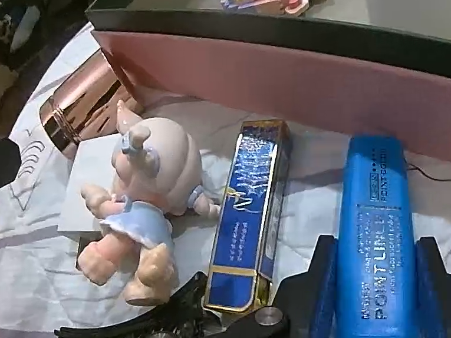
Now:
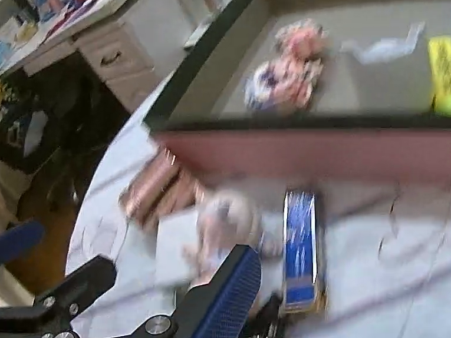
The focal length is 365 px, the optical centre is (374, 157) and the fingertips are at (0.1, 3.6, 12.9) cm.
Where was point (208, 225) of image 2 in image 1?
[120, 158]
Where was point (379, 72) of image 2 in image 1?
out of view
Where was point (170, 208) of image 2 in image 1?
[97, 128]
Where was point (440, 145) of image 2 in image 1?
out of view
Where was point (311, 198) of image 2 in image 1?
[274, 144]
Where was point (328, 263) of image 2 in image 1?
[280, 246]
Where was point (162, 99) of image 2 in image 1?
out of view
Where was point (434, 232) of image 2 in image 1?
[443, 234]
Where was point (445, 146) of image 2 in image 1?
out of view
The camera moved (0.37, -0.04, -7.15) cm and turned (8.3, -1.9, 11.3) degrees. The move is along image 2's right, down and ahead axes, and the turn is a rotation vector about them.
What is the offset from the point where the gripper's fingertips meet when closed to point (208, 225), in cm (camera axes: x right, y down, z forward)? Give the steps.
Same point in image 1: (120, 158)
Lens distortion: too large to triangulate
Depth ≈ 18.7 cm
Right of the camera ≈ -9.3 cm
Down from the camera ≈ 3.8 cm
From the fingertips = (right, down, depth) − fingertips = (-9.3, 3.8, 18.7) − (0.1, 3.6, 12.9) = (-9.4, 0.2, 5.8) cm
Between the fingers? no
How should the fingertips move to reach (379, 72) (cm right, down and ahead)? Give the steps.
Same point in image 1: out of view, so can't triangulate
Depth ≈ 21.7 cm
Right of the camera = (x − centre x) × depth / focal length = (379 − 374) × 21.7 / 365 = 0.3 cm
Down from the camera = (y − centre y) × depth / focal length = (72 − 157) × 21.7 / 365 = -5.1 cm
From the fingertips = (right, down, depth) − fingertips = (0.3, -5.1, 21.7) − (0.1, 3.6, 12.9) = (0.2, -8.7, 8.8) cm
Between the fingers? no
